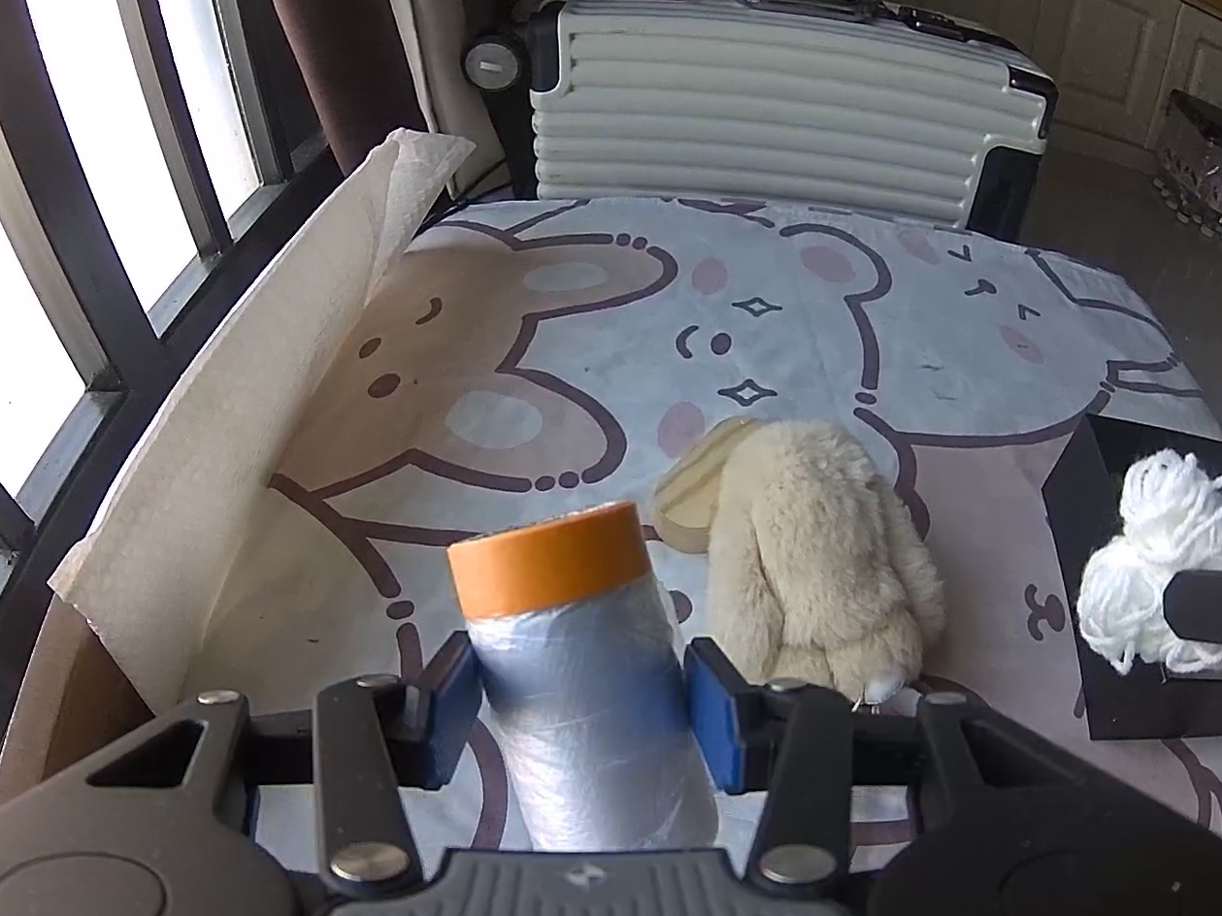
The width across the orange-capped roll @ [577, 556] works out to 0.6 inches.
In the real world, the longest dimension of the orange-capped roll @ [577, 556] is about 1.5 inches.
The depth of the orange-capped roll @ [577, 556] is 5.4 inches.
